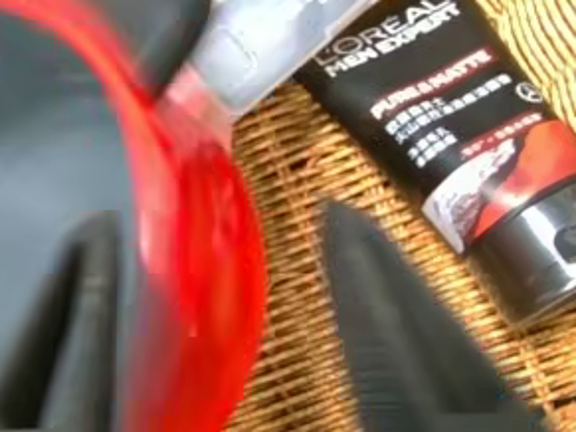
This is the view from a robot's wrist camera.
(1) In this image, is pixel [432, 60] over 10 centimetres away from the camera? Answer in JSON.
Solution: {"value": true}
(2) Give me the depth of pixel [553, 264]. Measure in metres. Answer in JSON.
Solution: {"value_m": 0.203}
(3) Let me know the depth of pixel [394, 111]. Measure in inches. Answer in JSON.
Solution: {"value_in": 9.1}
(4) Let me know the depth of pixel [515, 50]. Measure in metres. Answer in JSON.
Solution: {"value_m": 0.247}
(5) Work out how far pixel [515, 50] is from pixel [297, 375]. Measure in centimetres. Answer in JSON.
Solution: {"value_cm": 13.9}
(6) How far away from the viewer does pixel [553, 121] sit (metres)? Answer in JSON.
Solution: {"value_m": 0.226}
